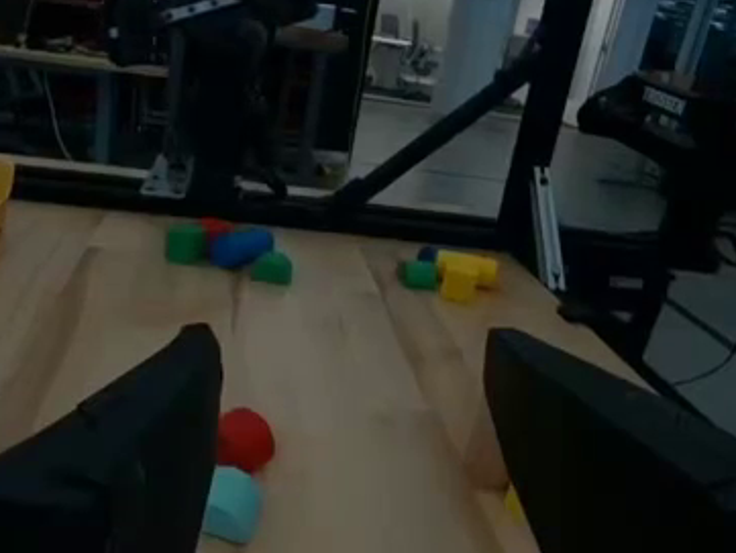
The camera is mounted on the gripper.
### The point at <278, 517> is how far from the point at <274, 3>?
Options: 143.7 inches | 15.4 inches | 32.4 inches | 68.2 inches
15.4 inches

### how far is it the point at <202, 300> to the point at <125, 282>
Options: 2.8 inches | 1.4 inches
2.8 inches

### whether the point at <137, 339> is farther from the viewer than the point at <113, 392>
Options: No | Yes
Yes

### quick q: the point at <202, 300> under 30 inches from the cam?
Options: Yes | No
Yes

